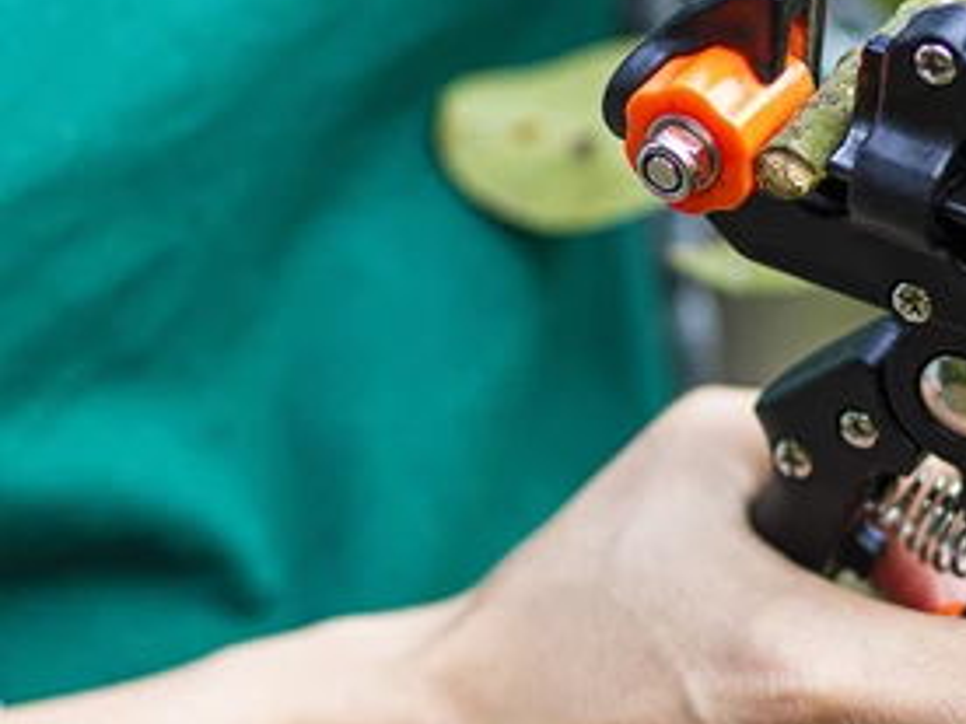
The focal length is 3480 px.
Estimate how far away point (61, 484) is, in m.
0.69
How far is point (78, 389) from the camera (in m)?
0.70
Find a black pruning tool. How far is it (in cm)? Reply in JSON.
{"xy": [964, 267], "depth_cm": 53.0}
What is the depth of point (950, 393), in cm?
57.6
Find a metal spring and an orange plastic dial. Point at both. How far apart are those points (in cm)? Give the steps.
Metal spring: at (932, 519), depth ≈ 59.8 cm
Orange plastic dial: at (719, 117), depth ≈ 52.6 cm
Offset across the image ≈ 7.4 cm
Depth offset = 59.8 - 52.6 = 7.2 cm
Total distance = √(offset across the image² + depth offset²) = √(7.4² + 7.2²) = 10.3 cm
